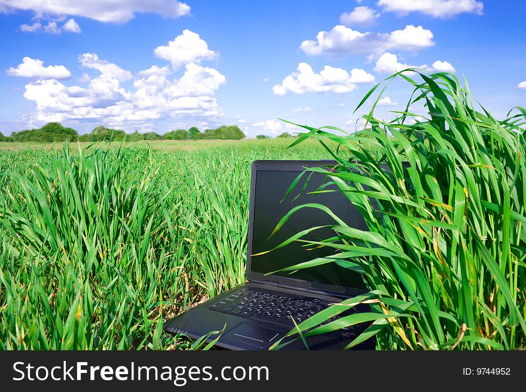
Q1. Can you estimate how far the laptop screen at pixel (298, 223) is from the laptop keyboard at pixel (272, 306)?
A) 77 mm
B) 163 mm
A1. B

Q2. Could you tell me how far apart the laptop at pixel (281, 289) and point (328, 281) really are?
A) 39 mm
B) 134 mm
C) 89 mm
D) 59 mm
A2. C

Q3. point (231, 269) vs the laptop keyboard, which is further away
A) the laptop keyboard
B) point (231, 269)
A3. B

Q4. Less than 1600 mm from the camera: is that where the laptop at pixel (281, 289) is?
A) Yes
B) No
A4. A

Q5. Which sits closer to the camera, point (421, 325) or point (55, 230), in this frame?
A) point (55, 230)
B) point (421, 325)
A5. B

